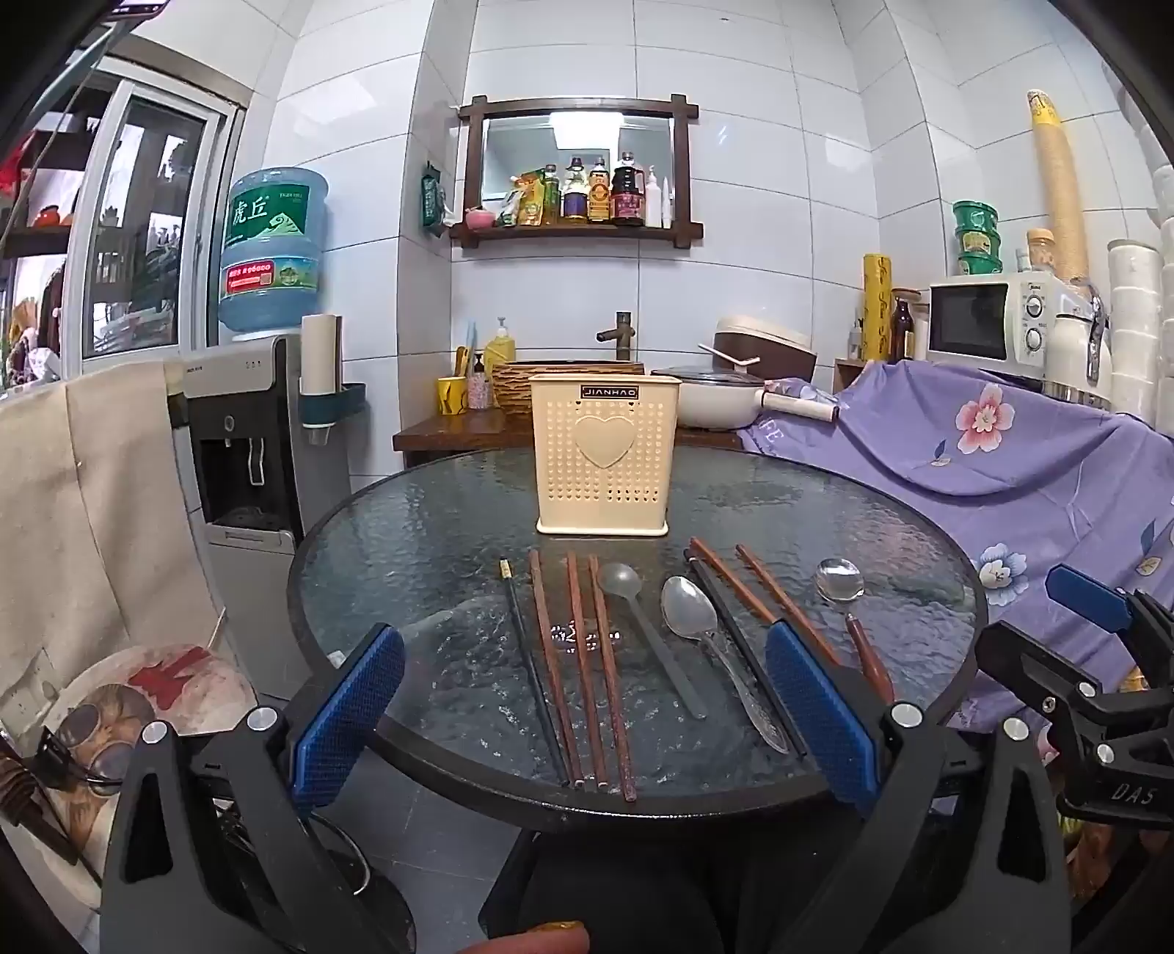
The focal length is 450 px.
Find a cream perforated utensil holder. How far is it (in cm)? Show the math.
Location: (605, 432)
Edge pixels: (602, 534), (605, 374)
Span in pixels = √((605 − 602)² + (534 − 374)²) = 160 px
Real span ≈ 15.9 cm
Distance from the camera = focal length × real span / span in pixels = 450 × 15.9 / 160 = 44.7 cm
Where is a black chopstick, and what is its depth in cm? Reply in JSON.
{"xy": [727, 621], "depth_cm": 30.3}
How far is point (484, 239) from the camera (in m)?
1.226
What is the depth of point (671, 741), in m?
0.202
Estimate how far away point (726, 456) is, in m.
0.790
